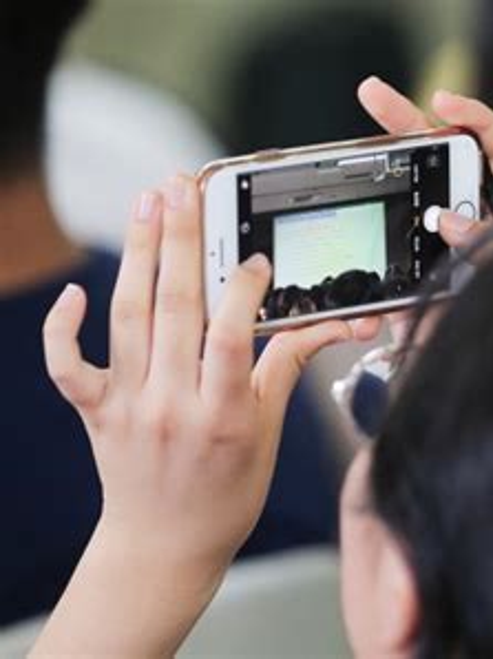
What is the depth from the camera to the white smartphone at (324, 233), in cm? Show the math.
Opposite edges: (202, 251), (481, 216)
Real size across the view ≈ 12.9 cm
Size in the image = sqrt((481 - 202)^2 + (251 - 216)^2) = 281 px
Focal length ≈ 6340 px
Distance from the camera = focal length * real size / size in the image = 6340 * 12.9 / 281 = 291.1 cm
